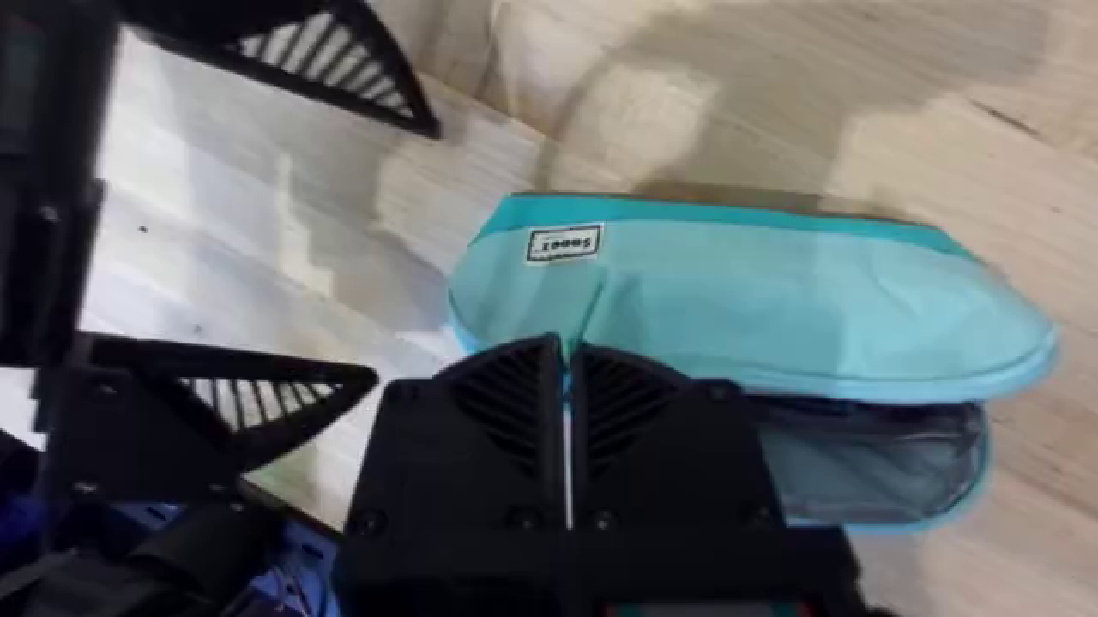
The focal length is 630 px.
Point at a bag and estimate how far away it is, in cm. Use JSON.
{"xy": [836, 311], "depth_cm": 22.3}
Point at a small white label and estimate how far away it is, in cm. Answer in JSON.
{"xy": [558, 242], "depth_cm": 27.1}
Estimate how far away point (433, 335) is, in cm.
34.8
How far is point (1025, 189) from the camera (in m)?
0.26
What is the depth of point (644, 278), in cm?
24.5
